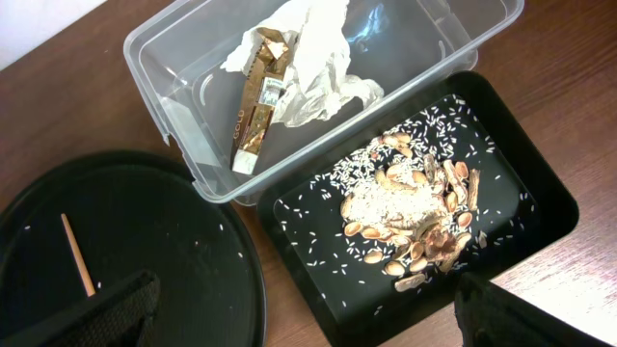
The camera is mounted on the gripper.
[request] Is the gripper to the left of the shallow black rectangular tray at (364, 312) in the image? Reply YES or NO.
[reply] YES
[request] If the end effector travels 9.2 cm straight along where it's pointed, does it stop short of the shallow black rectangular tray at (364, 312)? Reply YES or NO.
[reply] YES
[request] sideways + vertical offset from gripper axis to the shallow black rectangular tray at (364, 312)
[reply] 6.3 cm to the right, 20.6 cm down
